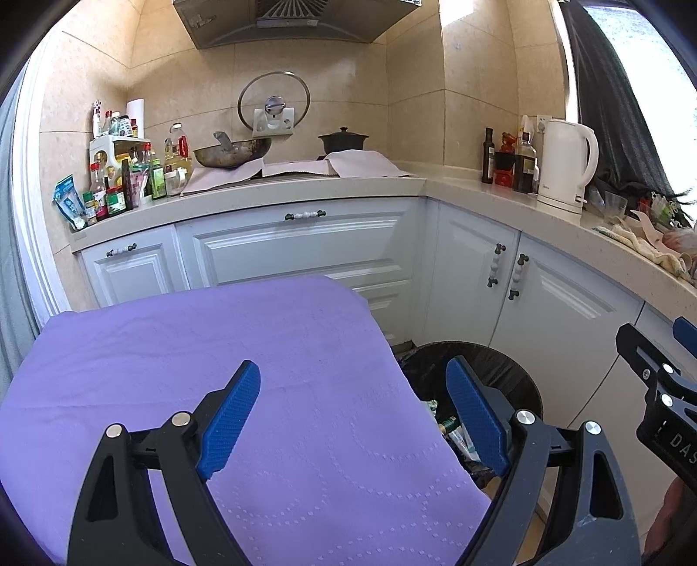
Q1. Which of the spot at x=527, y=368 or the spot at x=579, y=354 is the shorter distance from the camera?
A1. The spot at x=579, y=354 is closest.

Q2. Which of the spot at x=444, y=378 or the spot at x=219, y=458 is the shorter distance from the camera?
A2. The spot at x=219, y=458 is closest.

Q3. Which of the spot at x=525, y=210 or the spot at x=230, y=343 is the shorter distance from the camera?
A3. The spot at x=230, y=343 is closest.

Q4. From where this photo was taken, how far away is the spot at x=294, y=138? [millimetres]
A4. Depth: 1078 mm.

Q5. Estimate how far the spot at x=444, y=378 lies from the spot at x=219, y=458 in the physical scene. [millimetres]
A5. I'd say 485 mm.

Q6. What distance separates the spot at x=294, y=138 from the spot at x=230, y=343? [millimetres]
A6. The distance is about 1081 mm.

